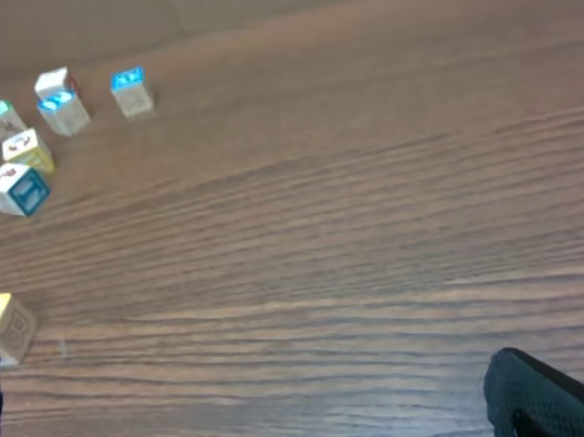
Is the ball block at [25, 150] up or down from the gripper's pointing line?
Move down.

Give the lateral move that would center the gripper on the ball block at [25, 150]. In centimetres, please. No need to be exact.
Just about 19 centimetres left.

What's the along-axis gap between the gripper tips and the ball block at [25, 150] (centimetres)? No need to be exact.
31 centimetres from the fingertips.

